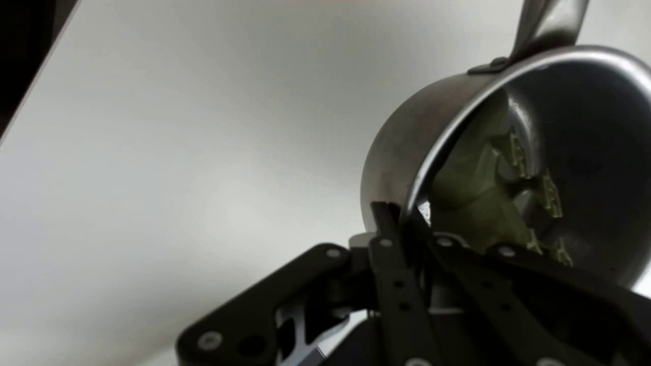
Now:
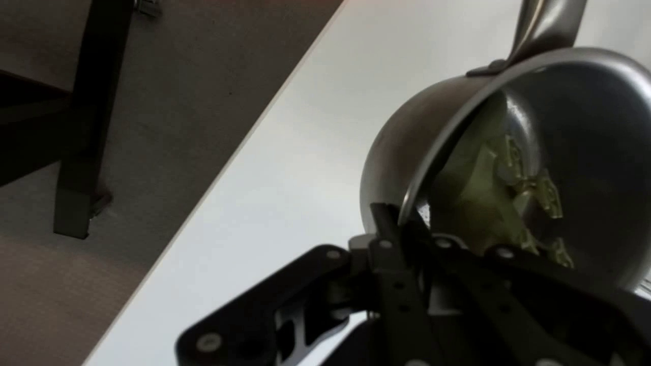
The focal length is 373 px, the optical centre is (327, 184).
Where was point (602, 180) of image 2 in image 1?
moved
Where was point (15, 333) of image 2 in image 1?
out of view
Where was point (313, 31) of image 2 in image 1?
out of view
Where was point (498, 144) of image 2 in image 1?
moved
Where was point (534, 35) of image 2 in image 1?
moved
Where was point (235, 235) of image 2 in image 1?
out of view
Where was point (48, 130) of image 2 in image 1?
out of view
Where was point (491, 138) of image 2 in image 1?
moved
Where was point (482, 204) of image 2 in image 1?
moved
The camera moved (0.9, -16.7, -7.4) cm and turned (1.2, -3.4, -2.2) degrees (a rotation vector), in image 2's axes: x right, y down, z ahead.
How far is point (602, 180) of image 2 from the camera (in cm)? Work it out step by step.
In image 1: it moved, so can't triangulate
Depth ≈ 21.5 cm
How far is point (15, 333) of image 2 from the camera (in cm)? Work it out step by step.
In image 1: out of view, so can't triangulate
Depth ≈ 116.2 cm
